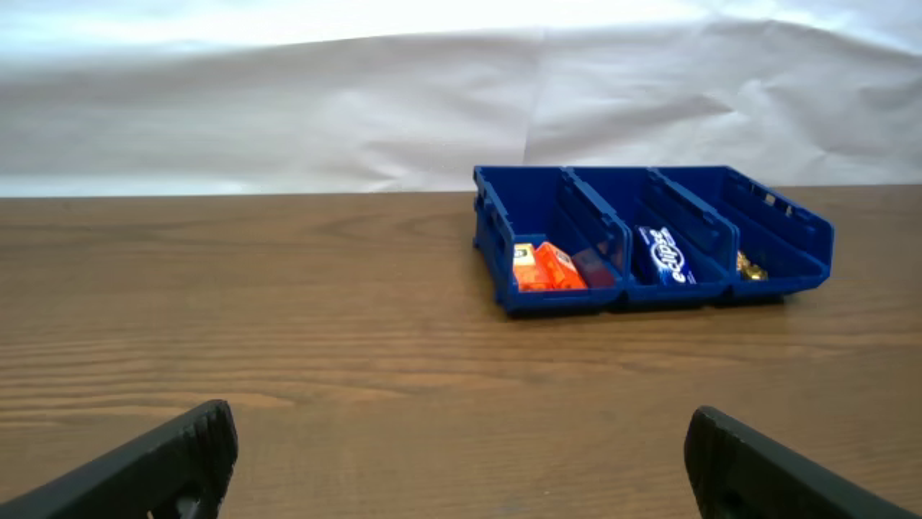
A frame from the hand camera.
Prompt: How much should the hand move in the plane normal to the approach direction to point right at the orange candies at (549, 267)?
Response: 6.8 centimetres to the right; 11.8 centimetres down

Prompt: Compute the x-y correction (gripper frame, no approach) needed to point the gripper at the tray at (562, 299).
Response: 7.5 centimetres to the right; 12.7 centimetres down

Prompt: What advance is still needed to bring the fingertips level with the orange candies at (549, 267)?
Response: Approx. 30.5 centimetres

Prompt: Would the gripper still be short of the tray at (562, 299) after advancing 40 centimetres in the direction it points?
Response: No

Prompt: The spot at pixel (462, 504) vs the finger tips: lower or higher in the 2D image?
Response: Lower

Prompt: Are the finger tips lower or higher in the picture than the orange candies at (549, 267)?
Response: Lower

